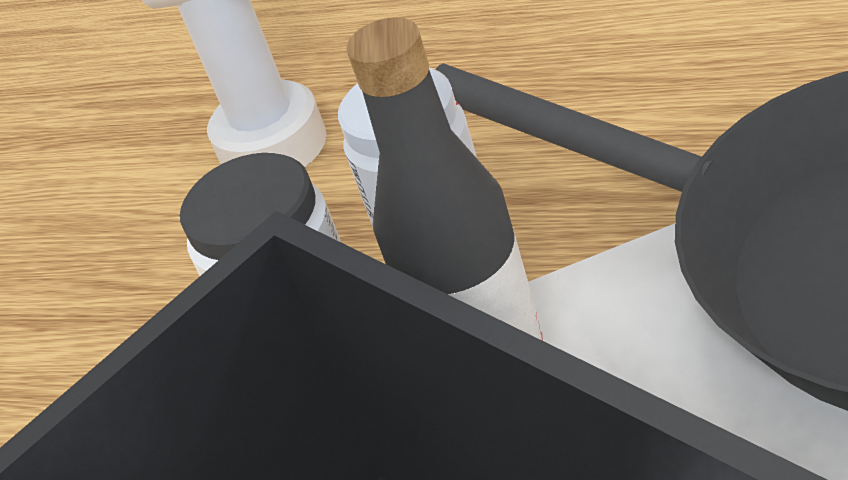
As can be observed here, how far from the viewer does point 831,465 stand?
614 millimetres

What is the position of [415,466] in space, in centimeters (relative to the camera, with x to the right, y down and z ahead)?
(-0.4, 10.5, 62.5)

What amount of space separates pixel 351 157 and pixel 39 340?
0.918 ft

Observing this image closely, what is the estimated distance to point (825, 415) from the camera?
63.5cm

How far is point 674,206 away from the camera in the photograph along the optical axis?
76.4 centimetres

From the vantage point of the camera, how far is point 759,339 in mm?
673

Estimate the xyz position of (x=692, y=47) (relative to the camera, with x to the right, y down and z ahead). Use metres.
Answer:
(0.173, -0.124, 0.868)

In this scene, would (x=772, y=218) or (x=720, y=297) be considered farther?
(x=772, y=218)

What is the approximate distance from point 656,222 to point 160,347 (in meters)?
0.328

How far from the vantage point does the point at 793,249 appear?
711mm

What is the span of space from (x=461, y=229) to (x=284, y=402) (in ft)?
0.372

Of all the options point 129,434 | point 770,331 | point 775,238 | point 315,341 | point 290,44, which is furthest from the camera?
point 290,44

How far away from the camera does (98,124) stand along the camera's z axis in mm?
976

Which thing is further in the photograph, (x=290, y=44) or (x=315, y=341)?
(x=290, y=44)

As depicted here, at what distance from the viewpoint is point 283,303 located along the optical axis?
0.579m

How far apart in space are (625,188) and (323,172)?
201mm

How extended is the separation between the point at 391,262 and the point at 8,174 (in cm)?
46.4

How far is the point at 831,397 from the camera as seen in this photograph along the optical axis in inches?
24.20

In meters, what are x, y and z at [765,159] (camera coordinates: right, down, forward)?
(0.187, -0.044, 0.738)

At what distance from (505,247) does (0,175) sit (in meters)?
0.500

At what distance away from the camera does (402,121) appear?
21.44 inches

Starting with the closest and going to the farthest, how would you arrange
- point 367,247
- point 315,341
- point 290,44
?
point 315,341 → point 367,247 → point 290,44

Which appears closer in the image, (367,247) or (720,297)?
(720,297)
